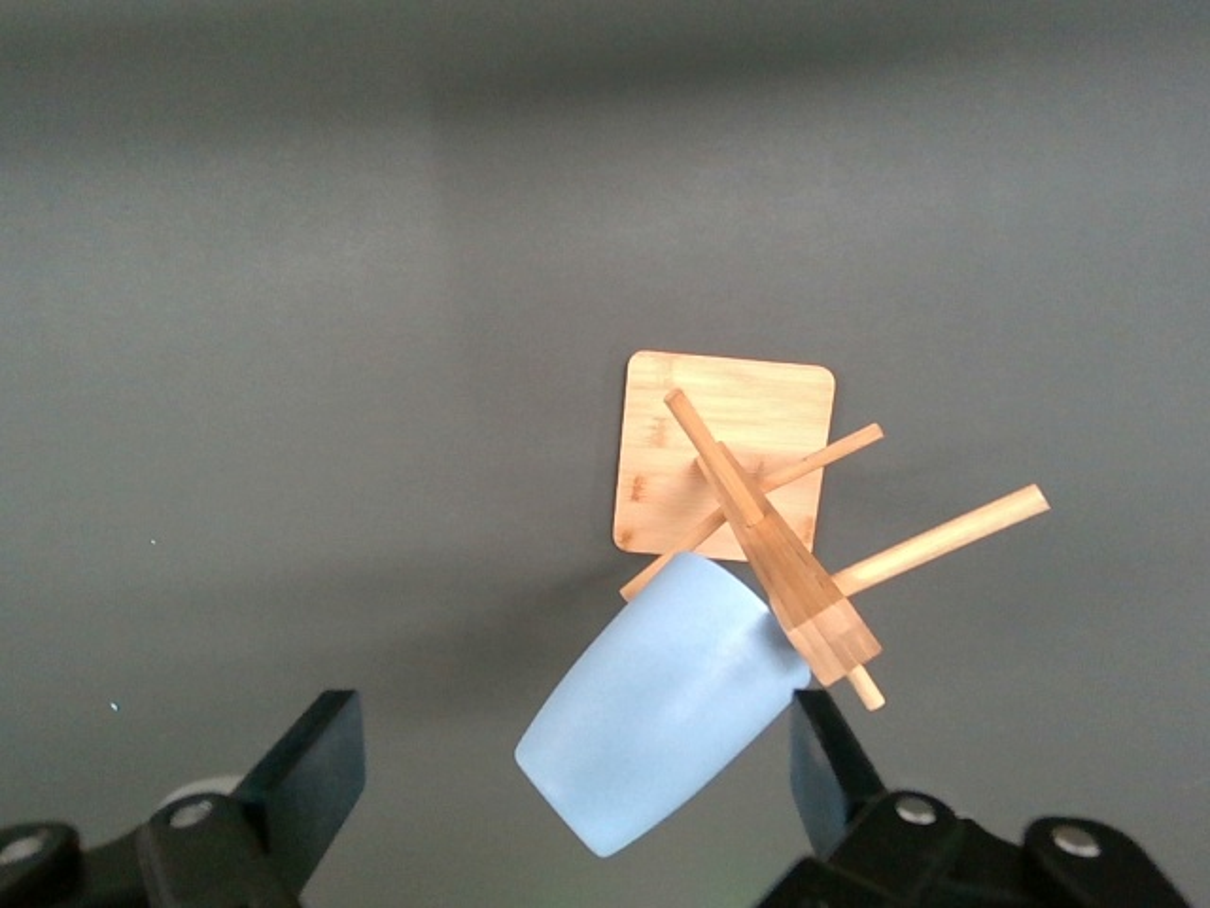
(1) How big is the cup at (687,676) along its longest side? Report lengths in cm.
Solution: 10.7 cm
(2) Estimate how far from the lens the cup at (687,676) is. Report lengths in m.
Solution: 0.267 m
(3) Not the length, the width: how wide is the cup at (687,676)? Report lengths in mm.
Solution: 67 mm
